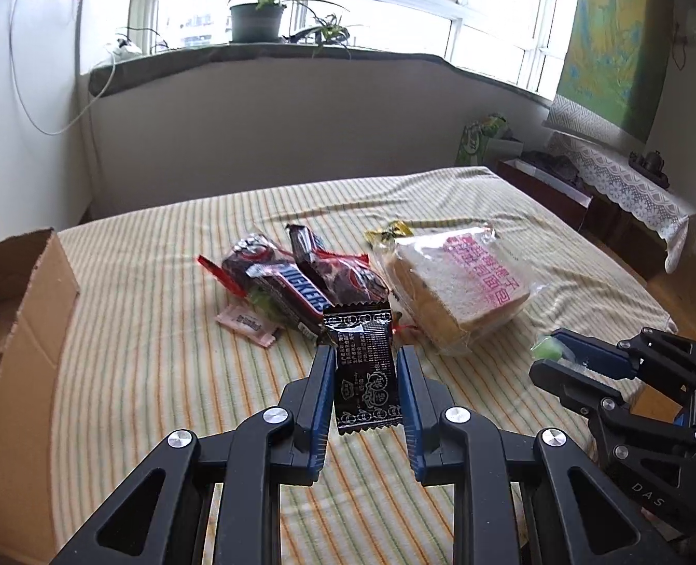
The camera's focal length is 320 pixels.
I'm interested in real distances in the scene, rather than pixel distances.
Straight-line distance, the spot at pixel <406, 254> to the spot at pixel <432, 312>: 45 mm.
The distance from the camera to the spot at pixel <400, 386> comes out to 104 mm.
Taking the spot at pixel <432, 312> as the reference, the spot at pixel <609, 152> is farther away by 825 mm.
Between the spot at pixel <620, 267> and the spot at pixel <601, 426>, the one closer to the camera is the spot at pixel <601, 426>.
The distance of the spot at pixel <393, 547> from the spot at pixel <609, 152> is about 1676 mm.
